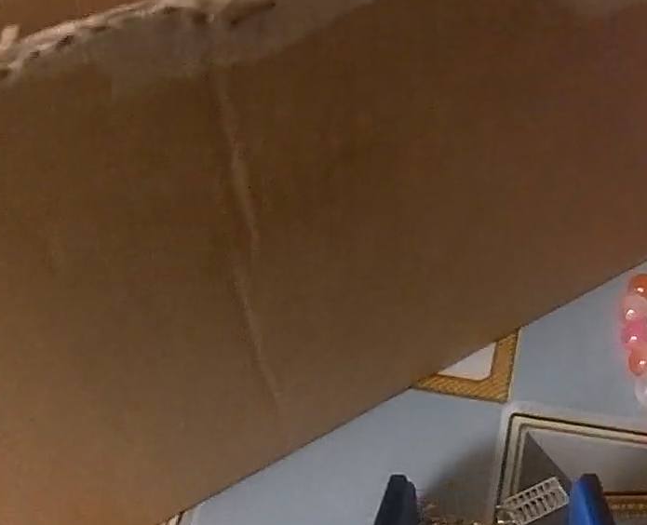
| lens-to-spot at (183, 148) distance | 7 centimeters. |
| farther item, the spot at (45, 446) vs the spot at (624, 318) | The spot at (624, 318). |
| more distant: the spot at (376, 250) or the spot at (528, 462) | The spot at (528, 462). |
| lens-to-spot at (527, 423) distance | 14 centimeters. |
